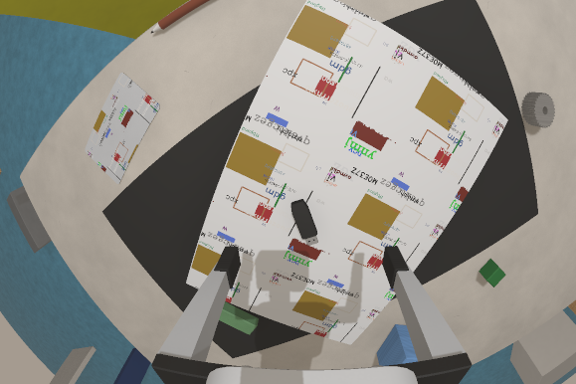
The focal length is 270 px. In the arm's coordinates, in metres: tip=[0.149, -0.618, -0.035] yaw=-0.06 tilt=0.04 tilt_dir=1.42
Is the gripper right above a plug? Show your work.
Plug: pixel (304, 221)
Going straight down, the gripper lands at: (311, 211)
Gap right in the picture ~ -0.004 m
Gap up in the picture ~ -0.004 m
Picture right, in the arm's axes = (cos(yaw), sin(yaw)) = (cos(-0.06), sin(-0.06)) = (0.998, -0.060)
Picture up, in the arm's axes = (-sin(yaw), cos(yaw)) = (0.060, 0.998)
Move = gap right * picture right + gap up * picture up = -0.004 * (0.998, -0.060) + (-0.004) * (0.060, 0.998) = (-0.004, -0.004) m
New position = tip + move = (0.149, -0.618) + (-0.004, -0.004) = (0.145, -0.622) m
Distance to move = sqrt((-0.004)**2 + (-0.004)**2) = 0.006 m
Lined up (within 0.02 m)? 0.006 < 0.02, so yes
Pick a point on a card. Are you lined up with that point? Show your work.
Card: pixel (120, 126)
Going straight down, the gripper lands at: (311, 211)
Gap right in the picture ~ -0.161 m
Gap up in the picture ~ 0.069 m
Picture right, in the arm's axes = (cos(yaw), sin(yaw)) = (cos(-0.06), sin(-0.06)) = (0.998, -0.060)
Picture up, in the arm's axes = (-sin(yaw), cos(yaw)) = (0.060, 0.998)
Move = gap right * picture right + gap up * picture up = -0.161 * (0.998, -0.060) + 0.069 * (0.060, 0.998) = (-0.157, 0.079) m
New position = tip + move = (0.149, -0.618) + (-0.157, 0.079) = (-0.008, -0.539) m
Distance to move = sqrt((-0.157)**2 + 0.079**2) = 0.176 m
Lined up (within 0.02 m)? 0.176 >= 0.02, so no
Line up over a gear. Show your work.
Gear: pixel (538, 109)
Going straight down, the gripper lands at: (311, 211)
Gap right in the picture ~ 0.192 m
Gap up in the picture ~ 0.091 m
Picture right, in the arm's axes = (cos(yaw), sin(yaw)) = (cos(-0.06), sin(-0.06)) = (0.998, -0.060)
Picture up, in the arm's axes = (-sin(yaw), cos(yaw)) = (0.060, 0.998)
Move = gap right * picture right + gap up * picture up = 0.192 * (0.998, -0.060) + 0.091 * (0.060, 0.998) = (0.197, 0.079) m
New position = tip + move = (0.149, -0.618) + (0.197, 0.079) = (0.346, -0.539) m
Distance to move = sqrt(0.197**2 + 0.079**2) = 0.212 m
Lined up to begin with (within 0.02 m)? 0.212 >= 0.02, so no
